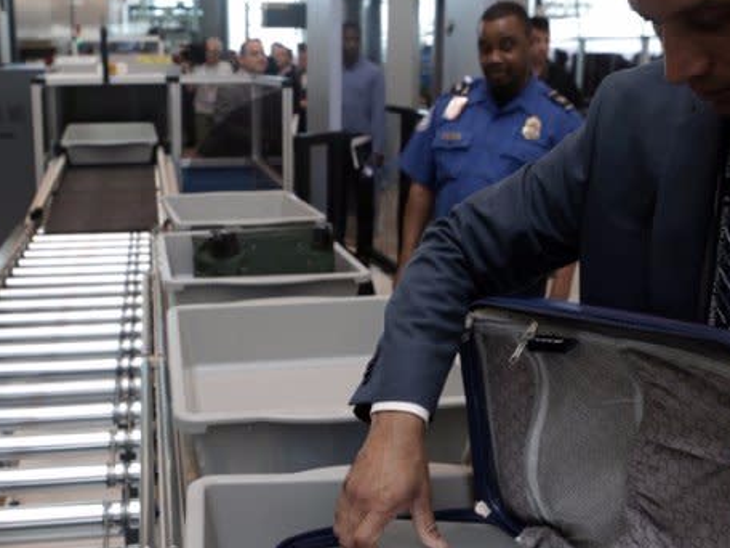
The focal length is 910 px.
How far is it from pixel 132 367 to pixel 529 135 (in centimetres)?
191

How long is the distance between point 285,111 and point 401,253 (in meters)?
1.23

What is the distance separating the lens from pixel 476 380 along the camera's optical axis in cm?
117

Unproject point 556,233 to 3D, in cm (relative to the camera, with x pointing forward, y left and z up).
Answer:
(122, -25, 5)

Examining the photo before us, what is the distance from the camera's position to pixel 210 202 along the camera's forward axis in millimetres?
3469

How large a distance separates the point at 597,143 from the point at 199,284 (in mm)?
1127

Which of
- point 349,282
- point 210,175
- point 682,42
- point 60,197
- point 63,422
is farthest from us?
point 210,175

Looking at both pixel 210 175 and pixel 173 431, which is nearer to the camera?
pixel 173 431

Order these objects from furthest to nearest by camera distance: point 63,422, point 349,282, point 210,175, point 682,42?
point 210,175, point 349,282, point 63,422, point 682,42

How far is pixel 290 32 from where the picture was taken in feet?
38.3

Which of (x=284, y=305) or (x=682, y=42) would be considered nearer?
(x=682, y=42)

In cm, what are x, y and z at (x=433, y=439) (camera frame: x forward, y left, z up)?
(140, -10, -25)

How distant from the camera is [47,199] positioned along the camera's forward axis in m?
3.92

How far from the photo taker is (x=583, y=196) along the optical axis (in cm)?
120

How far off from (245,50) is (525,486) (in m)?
8.71

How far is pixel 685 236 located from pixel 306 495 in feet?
1.75

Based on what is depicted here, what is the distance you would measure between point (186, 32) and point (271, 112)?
23.4ft

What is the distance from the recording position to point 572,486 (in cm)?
108

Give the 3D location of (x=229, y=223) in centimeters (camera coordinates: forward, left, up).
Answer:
(283, 42, 16)

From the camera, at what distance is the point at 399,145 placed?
21.9 ft

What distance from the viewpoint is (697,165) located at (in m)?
1.04

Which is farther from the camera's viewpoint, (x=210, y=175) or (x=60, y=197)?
(x=210, y=175)

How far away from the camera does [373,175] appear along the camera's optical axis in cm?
580
